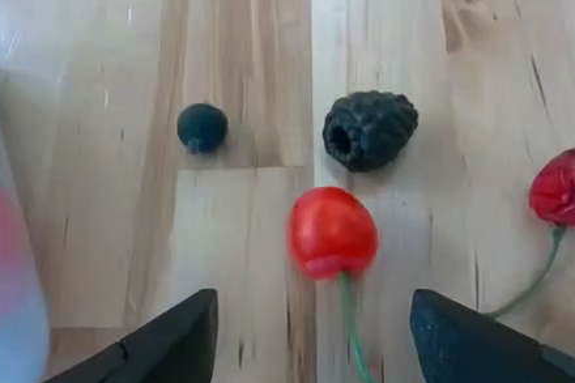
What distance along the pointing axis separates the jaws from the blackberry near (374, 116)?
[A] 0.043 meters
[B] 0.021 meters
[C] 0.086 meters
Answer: B
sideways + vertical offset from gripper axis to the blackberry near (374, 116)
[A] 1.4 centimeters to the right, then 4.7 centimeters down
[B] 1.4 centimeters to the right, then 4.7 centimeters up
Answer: B
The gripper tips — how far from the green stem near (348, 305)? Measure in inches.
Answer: 0.5 inches
